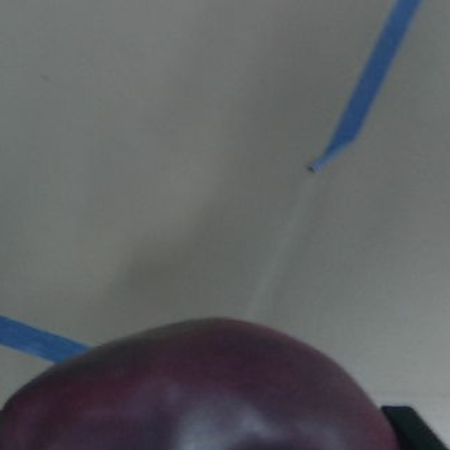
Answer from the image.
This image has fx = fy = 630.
how much sideways and how much vertical for the gripper to target the maroon apple at (216, 419)
Give it in centimetres. Move 0.4 centimeters right and 1.5 centimeters up.
